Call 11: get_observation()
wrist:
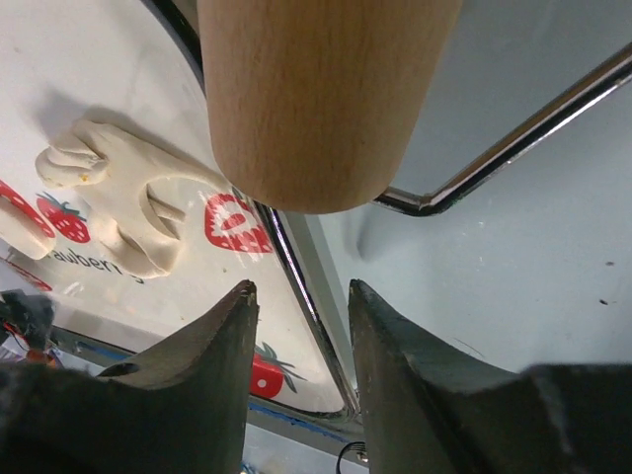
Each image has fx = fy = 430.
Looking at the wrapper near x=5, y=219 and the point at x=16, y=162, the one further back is the wrapper near x=5, y=219.
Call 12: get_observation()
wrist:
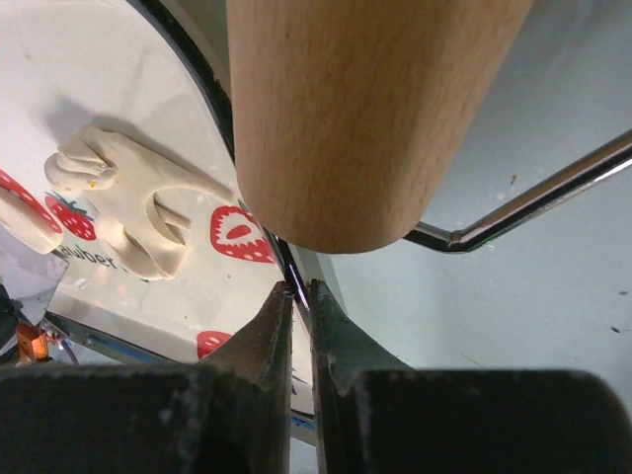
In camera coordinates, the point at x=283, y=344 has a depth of 8.8 centimetres.
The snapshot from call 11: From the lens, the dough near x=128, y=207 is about 16.3 centimetres away.
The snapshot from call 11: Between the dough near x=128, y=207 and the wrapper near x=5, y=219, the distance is 13.4 centimetres.
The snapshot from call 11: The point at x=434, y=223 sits 12.5 centimetres from the camera.
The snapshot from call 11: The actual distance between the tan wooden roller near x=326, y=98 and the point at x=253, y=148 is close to 1.7 centimetres.
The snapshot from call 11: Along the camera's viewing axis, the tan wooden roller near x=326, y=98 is 6.2 centimetres out.
